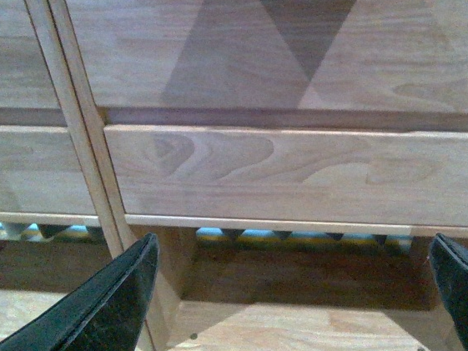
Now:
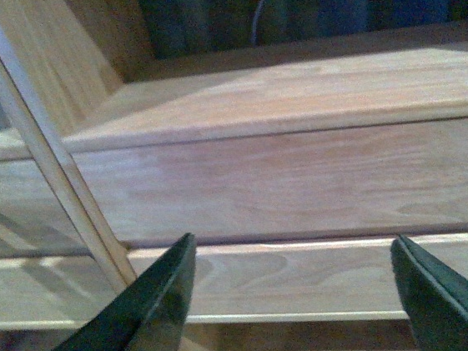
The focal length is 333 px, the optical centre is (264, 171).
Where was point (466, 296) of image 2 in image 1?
on the gripper
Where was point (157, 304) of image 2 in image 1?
on the gripper
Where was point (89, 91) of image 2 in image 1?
out of view
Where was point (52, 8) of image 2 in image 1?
out of view
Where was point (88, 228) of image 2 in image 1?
[67, 83]
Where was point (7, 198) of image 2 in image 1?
out of view
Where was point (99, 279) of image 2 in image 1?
[69, 154]
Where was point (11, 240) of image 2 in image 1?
out of view
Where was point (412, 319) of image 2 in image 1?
on the gripper
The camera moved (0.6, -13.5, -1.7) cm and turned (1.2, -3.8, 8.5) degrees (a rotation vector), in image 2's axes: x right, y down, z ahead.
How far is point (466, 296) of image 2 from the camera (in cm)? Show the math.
Match in image 1: it moves with the camera, so can't triangulate
Depth ≈ 7.1 cm
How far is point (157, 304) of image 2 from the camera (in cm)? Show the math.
Match in image 1: it moves with the camera, so can't triangulate
Depth ≈ 7.1 cm
